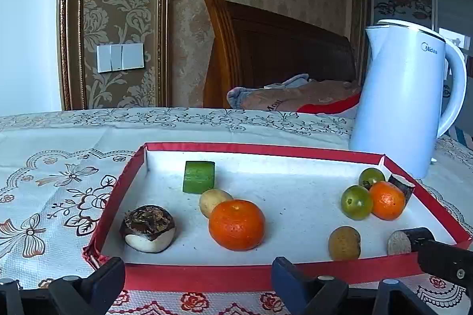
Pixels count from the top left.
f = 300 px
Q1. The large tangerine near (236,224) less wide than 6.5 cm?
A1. yes

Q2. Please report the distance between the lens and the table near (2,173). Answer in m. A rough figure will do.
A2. 0.34 m

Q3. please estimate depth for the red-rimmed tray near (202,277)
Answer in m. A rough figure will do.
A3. 0.18 m

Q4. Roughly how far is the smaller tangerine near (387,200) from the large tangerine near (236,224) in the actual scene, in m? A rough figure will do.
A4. 0.17 m

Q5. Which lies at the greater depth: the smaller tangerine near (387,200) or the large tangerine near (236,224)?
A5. the smaller tangerine

